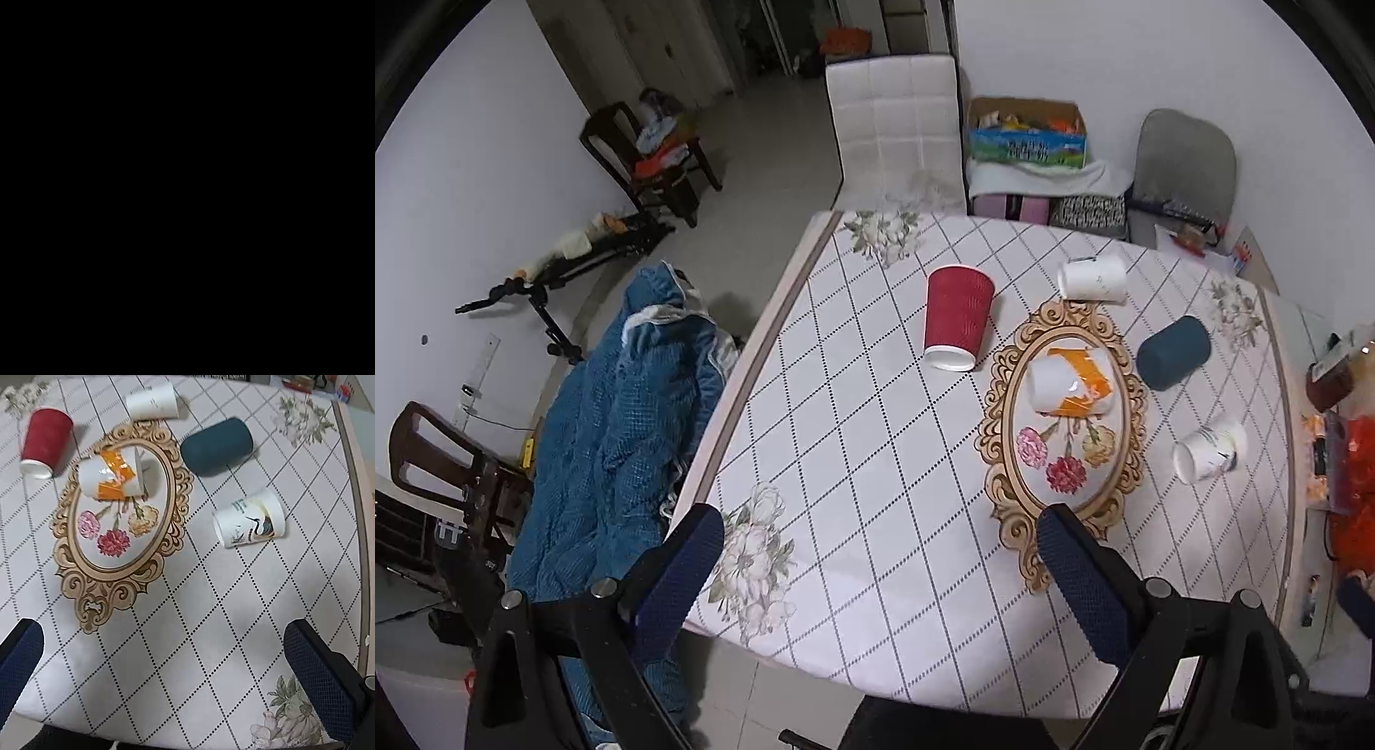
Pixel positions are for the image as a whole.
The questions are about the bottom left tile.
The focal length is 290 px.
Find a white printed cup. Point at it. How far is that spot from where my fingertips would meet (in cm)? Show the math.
Where the fingertips would meet: at (164, 617), depth: about 12.9 cm
White printed cup: at (250, 517), depth: about 35.6 cm
Forward = object depth - fingertip depth = 35.6 - 12.9 = 22.7 cm
Right of the fingertips: about 11.1 cm
Down from the fingertips: about -6.1 cm
Distance = sqrt(forward^2 + right^2 + down^2) = sqrt(22.7^2 + 11.1^2 + (-6.1)^2) = 26.0 cm
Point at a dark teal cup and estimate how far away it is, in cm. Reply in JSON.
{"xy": [216, 446], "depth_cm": 40.0}
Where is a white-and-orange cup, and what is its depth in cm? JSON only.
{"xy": [113, 479], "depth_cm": 37.9}
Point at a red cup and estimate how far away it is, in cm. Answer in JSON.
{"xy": [45, 449], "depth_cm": 42.6}
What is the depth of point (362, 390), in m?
0.801
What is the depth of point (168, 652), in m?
0.350
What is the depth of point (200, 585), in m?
0.381
